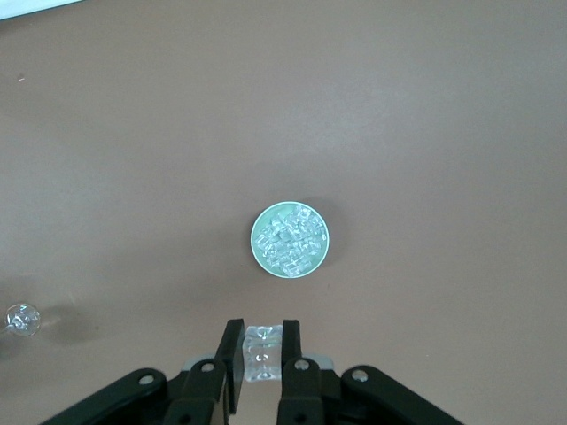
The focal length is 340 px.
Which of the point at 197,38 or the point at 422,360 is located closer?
the point at 197,38

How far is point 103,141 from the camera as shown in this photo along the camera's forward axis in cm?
62.1

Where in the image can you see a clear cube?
[260,351]

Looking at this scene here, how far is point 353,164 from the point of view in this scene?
61.6cm

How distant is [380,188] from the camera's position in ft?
2.04

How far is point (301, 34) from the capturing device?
588mm

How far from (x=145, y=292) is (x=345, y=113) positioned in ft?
1.65

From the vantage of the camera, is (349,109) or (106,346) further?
(106,346)

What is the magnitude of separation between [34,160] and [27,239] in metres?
0.15

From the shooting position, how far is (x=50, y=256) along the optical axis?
0.65m

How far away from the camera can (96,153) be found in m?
0.62

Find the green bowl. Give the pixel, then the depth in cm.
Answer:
[291,266], 59.6 cm

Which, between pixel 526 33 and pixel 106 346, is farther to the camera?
pixel 106 346

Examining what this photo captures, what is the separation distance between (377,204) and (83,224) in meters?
0.55

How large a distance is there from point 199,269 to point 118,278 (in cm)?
16.1

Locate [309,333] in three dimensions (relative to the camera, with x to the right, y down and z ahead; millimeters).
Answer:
(46, 231, 661)

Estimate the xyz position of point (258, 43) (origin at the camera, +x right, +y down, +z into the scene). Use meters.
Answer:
(-0.047, -0.295, 0.592)

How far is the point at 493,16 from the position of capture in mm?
576

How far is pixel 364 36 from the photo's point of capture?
58.6cm
